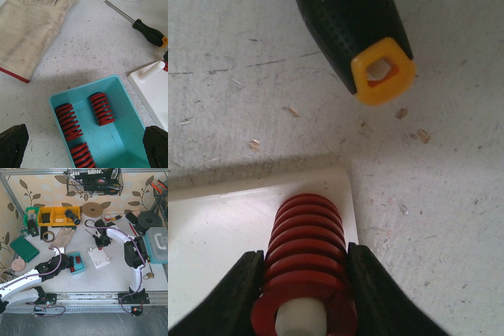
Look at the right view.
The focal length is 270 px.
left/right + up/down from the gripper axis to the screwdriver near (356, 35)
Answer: right: 1.7 cm / up: 7.1 cm
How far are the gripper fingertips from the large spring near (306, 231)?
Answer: 1.2 cm
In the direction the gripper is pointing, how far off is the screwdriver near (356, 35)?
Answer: 2.6 cm
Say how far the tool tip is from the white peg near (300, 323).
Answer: 2.9 cm
